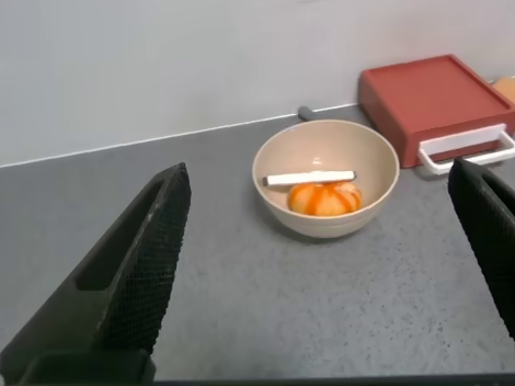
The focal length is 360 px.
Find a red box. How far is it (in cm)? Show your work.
Position in the image: (427, 100)
Opposite edges: (374, 123), (490, 86)
Apparent size = √((490 - 374)² + (123 - 86)²) = 122 px
Actual size ≈ 20.7 cm
Depth = focal length · actual size / apparent size = 360 · 20.7 / 122 = 61.1 cm
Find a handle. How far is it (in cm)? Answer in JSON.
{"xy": [487, 134], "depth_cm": 57.3}
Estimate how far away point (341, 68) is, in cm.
69.4
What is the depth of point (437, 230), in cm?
50.7
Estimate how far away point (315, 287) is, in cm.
46.0
